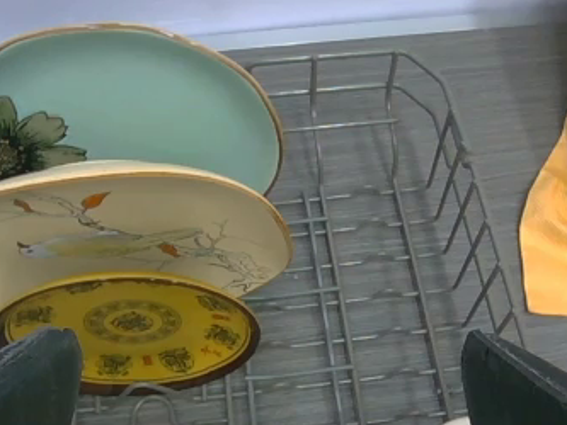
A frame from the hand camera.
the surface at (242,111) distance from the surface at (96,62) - 8.5cm
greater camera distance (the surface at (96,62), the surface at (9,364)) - The surface at (96,62)
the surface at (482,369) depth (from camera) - 13.3cm
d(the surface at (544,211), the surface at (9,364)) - 45.1cm
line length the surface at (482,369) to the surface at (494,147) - 43.7cm
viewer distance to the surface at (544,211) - 49.4cm
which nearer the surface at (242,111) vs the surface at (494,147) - The surface at (242,111)
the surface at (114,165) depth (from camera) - 30.9cm
